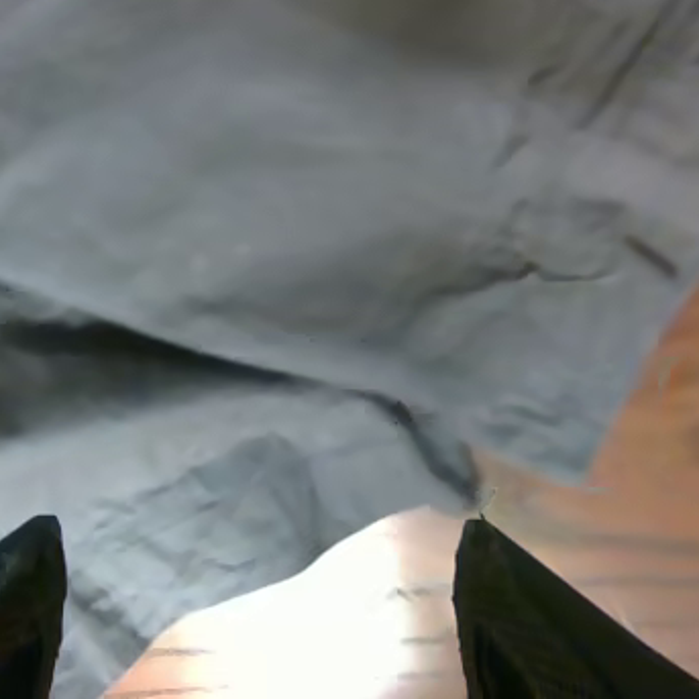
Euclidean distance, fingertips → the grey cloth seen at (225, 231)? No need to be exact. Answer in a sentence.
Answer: That's about 18 cm.
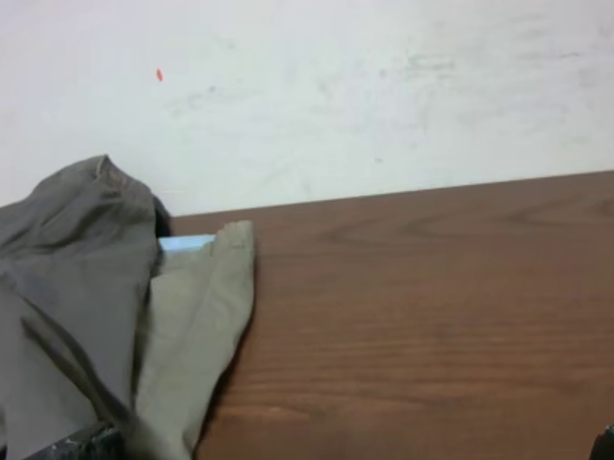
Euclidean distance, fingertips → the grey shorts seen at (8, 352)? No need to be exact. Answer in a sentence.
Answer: That's about 22 cm.
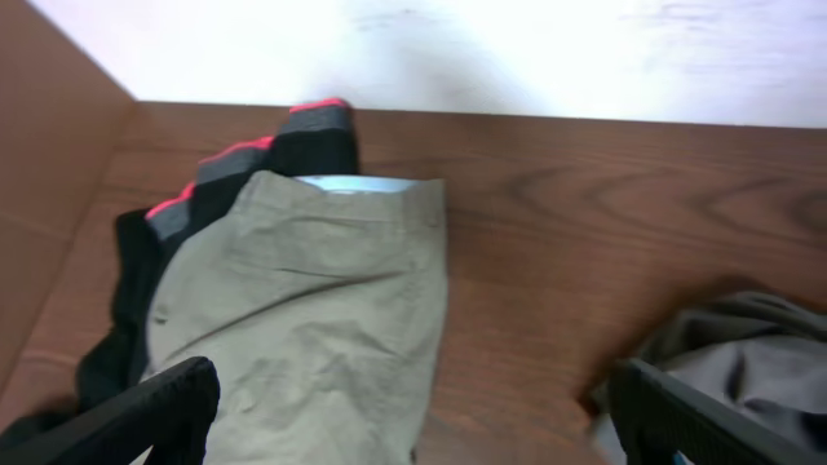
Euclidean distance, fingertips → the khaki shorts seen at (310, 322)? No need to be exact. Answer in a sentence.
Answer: That's about 32 cm.
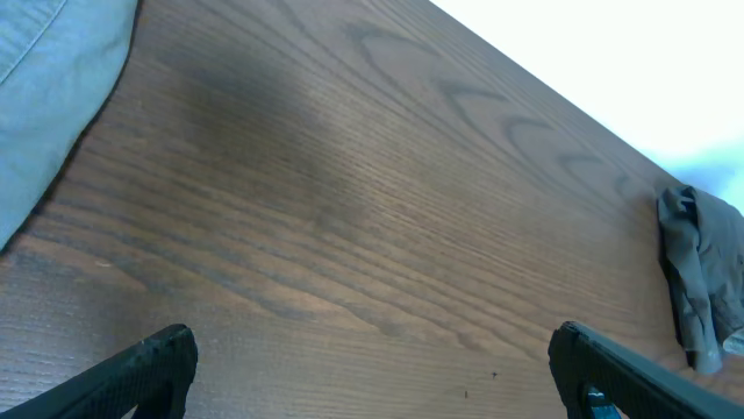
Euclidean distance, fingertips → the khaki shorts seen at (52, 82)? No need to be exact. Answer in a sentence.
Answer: That's about 22 cm.
